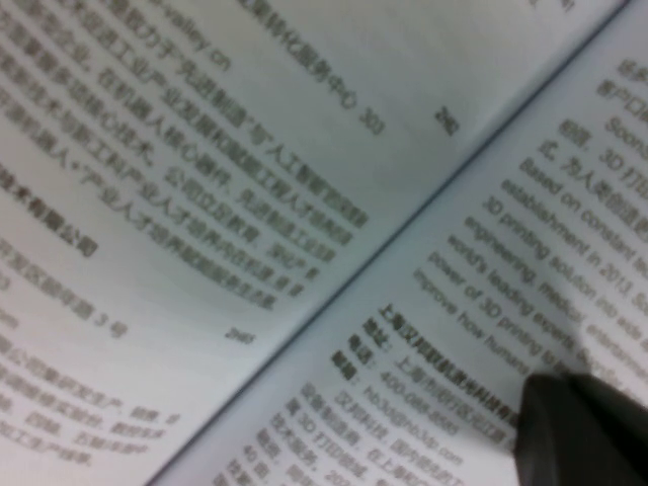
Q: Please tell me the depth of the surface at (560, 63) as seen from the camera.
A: Maybe 4.9 inches.
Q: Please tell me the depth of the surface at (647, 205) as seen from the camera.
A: Maybe 4.6 inches.
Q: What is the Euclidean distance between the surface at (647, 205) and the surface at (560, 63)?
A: Around 1.3 inches, point to point.
